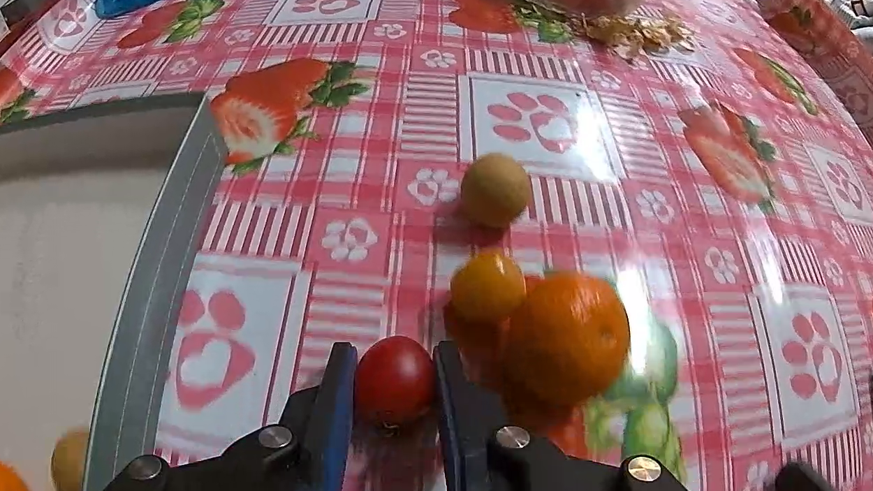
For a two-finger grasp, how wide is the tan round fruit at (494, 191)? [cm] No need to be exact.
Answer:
3
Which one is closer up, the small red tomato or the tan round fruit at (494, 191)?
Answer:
small red tomato
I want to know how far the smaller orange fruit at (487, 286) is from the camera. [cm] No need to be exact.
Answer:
12
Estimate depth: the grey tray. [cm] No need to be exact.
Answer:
12
